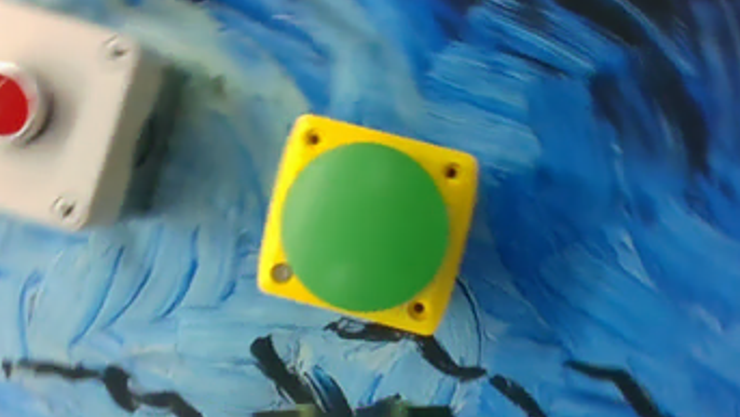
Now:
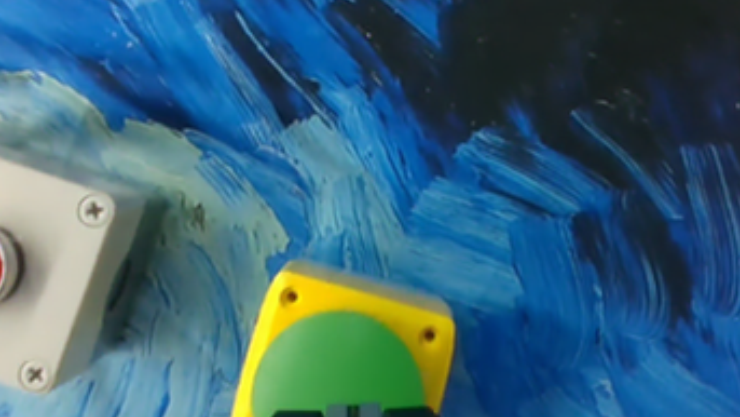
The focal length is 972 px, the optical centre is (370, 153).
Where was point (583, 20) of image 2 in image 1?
out of view
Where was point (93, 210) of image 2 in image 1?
[117, 53]
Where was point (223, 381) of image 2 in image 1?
[249, 244]
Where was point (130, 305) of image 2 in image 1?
[155, 174]
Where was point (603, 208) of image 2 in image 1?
[618, 66]
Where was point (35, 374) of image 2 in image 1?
[68, 210]
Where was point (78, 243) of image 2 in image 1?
[104, 83]
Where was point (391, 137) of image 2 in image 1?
[405, 3]
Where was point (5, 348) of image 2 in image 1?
[37, 186]
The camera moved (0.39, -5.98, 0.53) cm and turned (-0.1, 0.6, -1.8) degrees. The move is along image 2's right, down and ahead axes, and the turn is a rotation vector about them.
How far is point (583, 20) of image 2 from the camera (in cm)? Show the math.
Same point in image 1: out of view, so can't triangulate
Depth by eye ≈ 42.4 cm
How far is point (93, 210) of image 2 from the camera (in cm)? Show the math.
Same point in image 1: (117, 53)
Lens distortion: small
With the camera's turn undone = (117, 53) rotated by (0.1, -0.6, 1.8) degrees = (109, 43)
Shift in y = 43 − 210 = -167 px
Pixels from centre = 43 − 153 = -110 px
Depth = (focal length × move down − pixels from centre × move ahead) / shift = (972 × (-5.98) − (-110) × 0.53) / (-167) = (-5812.56 − (-58.3)) / (-167) = -5754.26 / (-167) = 34.5 cm
